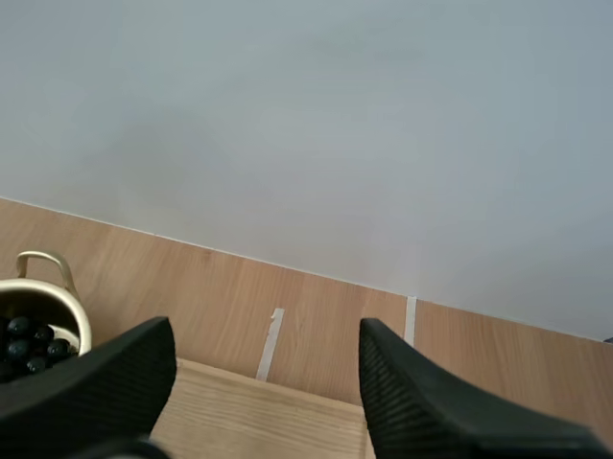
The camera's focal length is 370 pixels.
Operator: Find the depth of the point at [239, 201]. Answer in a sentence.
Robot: The point at [239, 201] sits about 398 millimeters away.
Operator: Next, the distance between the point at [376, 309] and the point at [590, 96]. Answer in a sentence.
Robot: My estimate is 315 millimeters.
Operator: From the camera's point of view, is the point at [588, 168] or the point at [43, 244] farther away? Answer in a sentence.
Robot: The more distant is the point at [43, 244].
